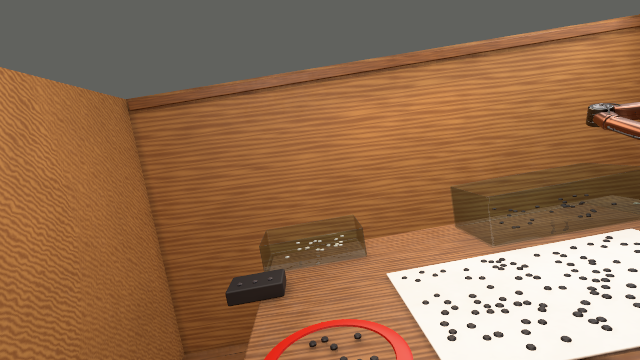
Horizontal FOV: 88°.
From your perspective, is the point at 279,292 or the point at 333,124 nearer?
the point at 279,292

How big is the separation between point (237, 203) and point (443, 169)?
1437 millimetres

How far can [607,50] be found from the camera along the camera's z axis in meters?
2.28

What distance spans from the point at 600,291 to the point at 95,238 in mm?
2023

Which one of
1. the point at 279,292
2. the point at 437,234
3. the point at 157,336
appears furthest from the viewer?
the point at 157,336

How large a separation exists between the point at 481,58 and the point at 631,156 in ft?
4.28

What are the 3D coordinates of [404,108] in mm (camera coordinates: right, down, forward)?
(571, -484, 2256)

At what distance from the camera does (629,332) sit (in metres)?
0.76

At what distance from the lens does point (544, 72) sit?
2.27m

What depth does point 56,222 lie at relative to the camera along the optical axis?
1.42 metres

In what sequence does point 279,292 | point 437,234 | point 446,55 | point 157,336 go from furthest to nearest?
point 446,55 → point 157,336 → point 437,234 → point 279,292

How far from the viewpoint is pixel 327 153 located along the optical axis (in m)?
2.26

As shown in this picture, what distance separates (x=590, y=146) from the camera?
2.35 m

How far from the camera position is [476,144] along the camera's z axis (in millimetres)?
2305

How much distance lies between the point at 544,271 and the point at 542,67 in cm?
175.8

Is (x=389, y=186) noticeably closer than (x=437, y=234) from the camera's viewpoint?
No

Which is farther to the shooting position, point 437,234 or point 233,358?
point 233,358

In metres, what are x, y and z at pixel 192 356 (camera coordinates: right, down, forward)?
(-0.889, 1.231, 2.327)

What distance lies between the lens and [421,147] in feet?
7.51

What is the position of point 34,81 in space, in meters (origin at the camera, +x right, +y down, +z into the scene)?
(-1.223, -0.422, 1.430)

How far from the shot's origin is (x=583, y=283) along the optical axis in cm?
99.6

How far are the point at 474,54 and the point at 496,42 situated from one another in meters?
0.15

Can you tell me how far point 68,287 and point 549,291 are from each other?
1.80 m
